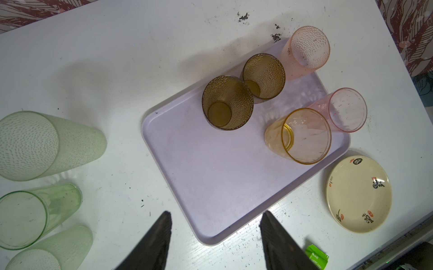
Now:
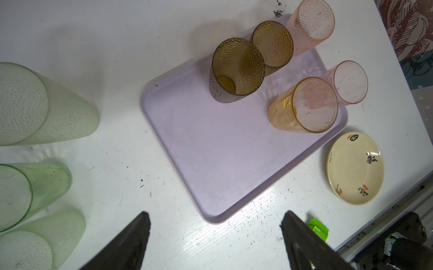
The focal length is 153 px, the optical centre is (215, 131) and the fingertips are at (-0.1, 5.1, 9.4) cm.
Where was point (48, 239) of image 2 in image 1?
[58, 257]
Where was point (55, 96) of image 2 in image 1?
[64, 136]
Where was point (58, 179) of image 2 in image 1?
[70, 200]
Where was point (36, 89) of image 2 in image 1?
[48, 132]
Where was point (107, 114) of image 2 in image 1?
[113, 138]
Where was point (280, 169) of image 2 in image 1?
[277, 193]
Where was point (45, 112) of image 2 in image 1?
[56, 151]
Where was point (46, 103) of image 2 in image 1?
[57, 143]
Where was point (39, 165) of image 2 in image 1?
[54, 188]
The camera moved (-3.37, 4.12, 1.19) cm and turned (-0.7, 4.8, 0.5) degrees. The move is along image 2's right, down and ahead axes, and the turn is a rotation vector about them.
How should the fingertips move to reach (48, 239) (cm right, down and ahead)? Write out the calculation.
Same point in image 1: (58, 257)
Lens distortion: small, but non-square pixels can throw off triangulation
Depth ~ 18.2 cm
Right of the camera ~ -20.0 cm
Down from the camera ~ 12.2 cm
From the fingertips = (right, down, depth) - fingertips = (-20.0, 12.2, 18.2) - (-0.1, 5.1, 9.4) = (-19.9, 7.1, 8.8) cm
Between the fingers? no
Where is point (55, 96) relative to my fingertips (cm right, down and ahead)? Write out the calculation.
Same point in image 1: (64, 136)
Lens distortion: small
With the camera's turn undone = (64, 136) rotated by (0.7, -4.8, -0.5) degrees = (36, 136)
Shift in y = 136 - 96 = 40 px
Pixels from centre = 136 - 131 = 5 px
Depth = (focal length * move down - pixels from centre * move ahead) / shift = (153 * 4.12 - 5 * 1.19) / 40 = (630.36 - 5.95) / 40 = 624.41 / 40 = 15.6 cm
Right of the camera ~ -16.4 cm
Down from the camera ~ -3.4 cm
From the fingertips = (right, down, depth) - fingertips = (-16.4, -3.4, 15.6) - (-0.1, 5.1, 9.4) = (-16.3, -8.5, 6.2) cm
Between the fingers? no
